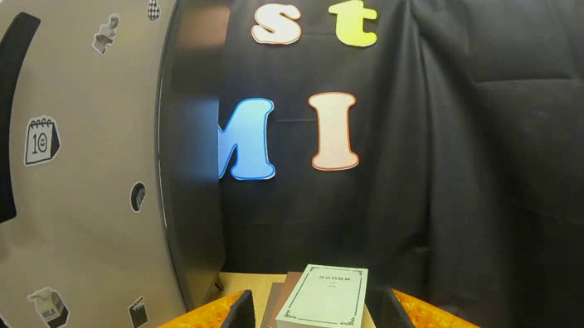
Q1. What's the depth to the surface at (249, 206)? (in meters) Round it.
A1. Roughly 0.89 m.

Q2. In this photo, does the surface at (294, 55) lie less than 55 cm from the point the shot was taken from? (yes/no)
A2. No.

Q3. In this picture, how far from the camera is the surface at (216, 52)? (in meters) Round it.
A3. Roughly 0.64 m.

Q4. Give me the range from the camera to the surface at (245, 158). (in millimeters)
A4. Roughly 870 mm.

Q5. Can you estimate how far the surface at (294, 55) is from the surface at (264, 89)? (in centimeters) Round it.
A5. Roughly 19 cm.

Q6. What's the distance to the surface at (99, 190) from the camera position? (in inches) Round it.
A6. Roughly 10 in.

